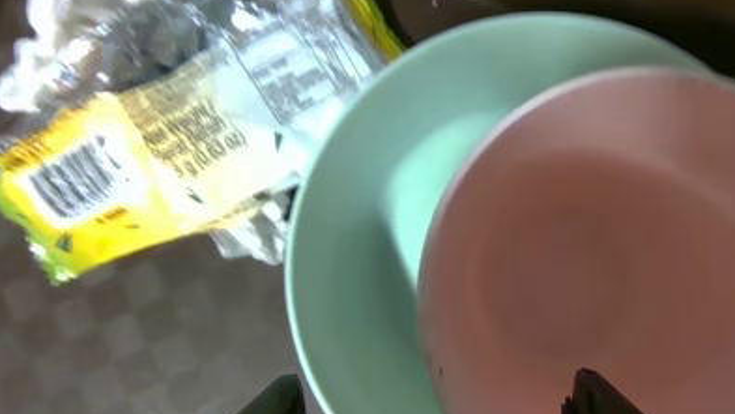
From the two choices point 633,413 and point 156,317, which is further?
point 156,317

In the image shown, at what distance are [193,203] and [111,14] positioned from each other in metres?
0.058

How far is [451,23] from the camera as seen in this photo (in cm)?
19.4

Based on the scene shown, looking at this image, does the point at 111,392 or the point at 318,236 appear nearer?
the point at 318,236

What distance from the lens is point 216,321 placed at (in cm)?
19.6

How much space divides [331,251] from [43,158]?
78 millimetres

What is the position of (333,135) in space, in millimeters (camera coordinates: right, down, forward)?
(-8, -17, 145)

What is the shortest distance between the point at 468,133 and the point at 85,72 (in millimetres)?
108

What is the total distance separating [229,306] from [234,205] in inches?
1.76

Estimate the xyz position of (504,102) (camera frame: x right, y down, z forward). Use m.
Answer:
(0.041, -0.031, 0.178)

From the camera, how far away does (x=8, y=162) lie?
0.545 feet

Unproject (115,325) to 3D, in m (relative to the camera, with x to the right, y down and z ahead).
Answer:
(-0.079, 0.037, 0.200)

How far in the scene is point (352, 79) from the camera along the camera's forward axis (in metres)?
0.169

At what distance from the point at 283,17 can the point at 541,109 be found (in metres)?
0.091

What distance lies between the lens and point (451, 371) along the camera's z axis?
10.3 cm

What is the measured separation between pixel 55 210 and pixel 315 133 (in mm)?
72

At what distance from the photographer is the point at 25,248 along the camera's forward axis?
0.208 meters

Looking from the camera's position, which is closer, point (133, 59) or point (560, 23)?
point (560, 23)

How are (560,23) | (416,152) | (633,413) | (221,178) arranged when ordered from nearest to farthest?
(633,413) → (560,23) → (221,178) → (416,152)

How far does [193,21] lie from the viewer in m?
0.168

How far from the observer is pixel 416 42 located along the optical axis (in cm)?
19.6

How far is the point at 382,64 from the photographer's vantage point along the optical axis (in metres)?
0.175

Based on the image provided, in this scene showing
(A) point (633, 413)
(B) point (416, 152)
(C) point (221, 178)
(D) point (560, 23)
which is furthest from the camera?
(B) point (416, 152)
